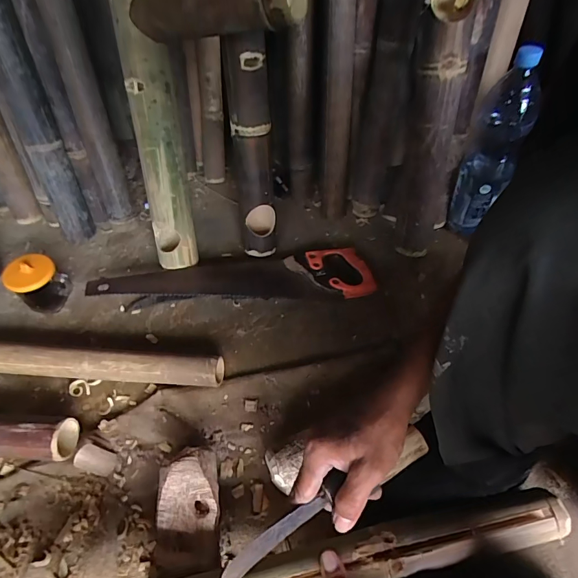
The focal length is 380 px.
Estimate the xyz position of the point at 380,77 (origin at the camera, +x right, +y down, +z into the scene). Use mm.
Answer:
(164, -376, 687)

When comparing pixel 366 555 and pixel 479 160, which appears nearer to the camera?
pixel 366 555

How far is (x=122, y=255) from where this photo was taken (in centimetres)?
77.4

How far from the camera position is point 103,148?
703 millimetres

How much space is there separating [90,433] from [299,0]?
63.1 cm

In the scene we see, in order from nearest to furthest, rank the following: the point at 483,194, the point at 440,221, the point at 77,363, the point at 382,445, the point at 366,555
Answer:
1. the point at 382,445
2. the point at 366,555
3. the point at 77,363
4. the point at 483,194
5. the point at 440,221

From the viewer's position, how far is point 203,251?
77.3 cm

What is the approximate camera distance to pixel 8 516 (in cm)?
48.7

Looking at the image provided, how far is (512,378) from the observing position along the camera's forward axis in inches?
10.20

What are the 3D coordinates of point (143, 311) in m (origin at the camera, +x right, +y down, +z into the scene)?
(-0.265, 0.042, 0.695)

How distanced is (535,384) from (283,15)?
17.92 inches

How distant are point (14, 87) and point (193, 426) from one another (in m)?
0.601

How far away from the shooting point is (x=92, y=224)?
791 millimetres

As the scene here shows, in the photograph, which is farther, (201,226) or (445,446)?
(201,226)

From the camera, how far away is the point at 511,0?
0.603 m

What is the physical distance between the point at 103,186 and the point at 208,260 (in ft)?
0.825

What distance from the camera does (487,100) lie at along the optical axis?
628 millimetres

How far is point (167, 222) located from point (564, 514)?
680 mm

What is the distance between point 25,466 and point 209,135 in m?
0.709

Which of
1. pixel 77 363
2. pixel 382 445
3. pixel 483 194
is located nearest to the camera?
pixel 382 445

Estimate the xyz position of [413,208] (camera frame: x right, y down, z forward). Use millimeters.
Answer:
(220, -142, 682)

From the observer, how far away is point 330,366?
616 mm

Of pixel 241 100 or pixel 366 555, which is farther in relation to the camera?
pixel 241 100
